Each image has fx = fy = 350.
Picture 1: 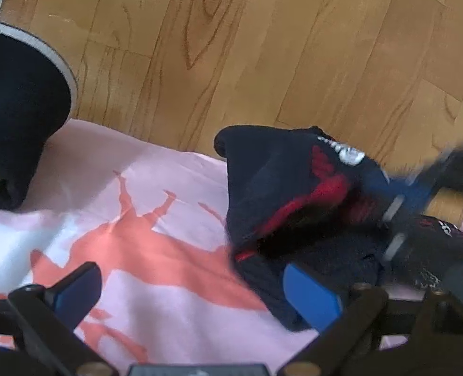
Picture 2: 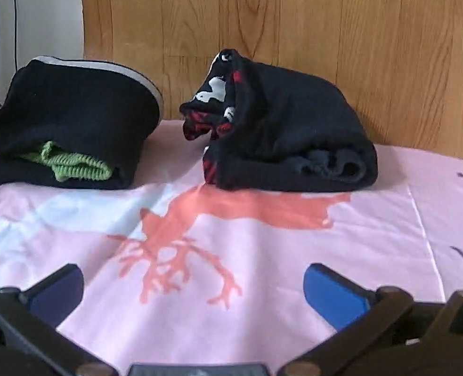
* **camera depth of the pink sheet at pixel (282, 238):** 255 mm
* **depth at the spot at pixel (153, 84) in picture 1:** 411 mm
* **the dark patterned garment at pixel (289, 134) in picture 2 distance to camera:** 321 mm
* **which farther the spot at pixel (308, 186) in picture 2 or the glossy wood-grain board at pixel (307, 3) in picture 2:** the glossy wood-grain board at pixel (307, 3) in picture 2
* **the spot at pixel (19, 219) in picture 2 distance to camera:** 251 mm
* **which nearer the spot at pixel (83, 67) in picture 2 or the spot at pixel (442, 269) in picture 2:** the spot at pixel (442, 269) in picture 2
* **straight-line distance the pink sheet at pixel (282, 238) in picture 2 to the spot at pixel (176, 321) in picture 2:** 105 mm
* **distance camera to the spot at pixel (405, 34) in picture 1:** 397 mm
